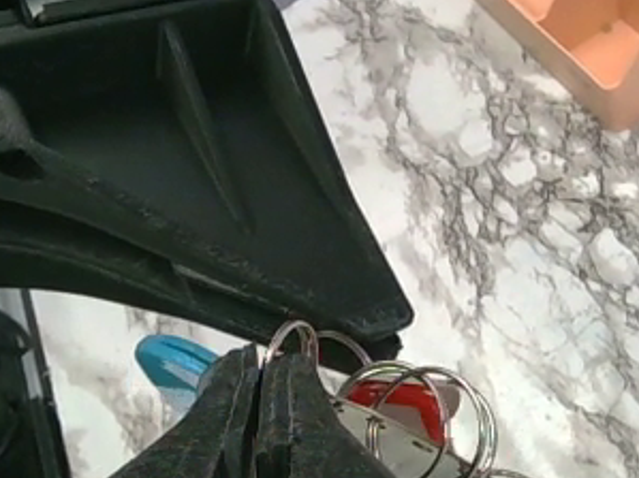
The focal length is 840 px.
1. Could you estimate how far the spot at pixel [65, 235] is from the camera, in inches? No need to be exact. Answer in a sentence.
The spot at pixel [65, 235] lies at roughly 7 in from the camera.
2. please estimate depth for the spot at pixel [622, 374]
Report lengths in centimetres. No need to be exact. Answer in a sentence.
From where the picture was taken, the spot at pixel [622, 374] is about 45 cm away.
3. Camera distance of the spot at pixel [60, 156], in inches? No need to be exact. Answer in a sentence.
The depth of the spot at pixel [60, 156] is 6 in.
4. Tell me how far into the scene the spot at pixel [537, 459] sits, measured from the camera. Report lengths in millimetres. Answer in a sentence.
In this image, the depth of the spot at pixel [537, 459] is roughly 445 mm.
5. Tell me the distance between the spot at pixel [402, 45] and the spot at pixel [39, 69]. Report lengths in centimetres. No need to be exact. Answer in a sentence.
A string stretched from the spot at pixel [402, 45] to the spot at pixel [39, 69] would measure 52 cm.
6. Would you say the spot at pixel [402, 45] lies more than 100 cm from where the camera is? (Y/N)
N
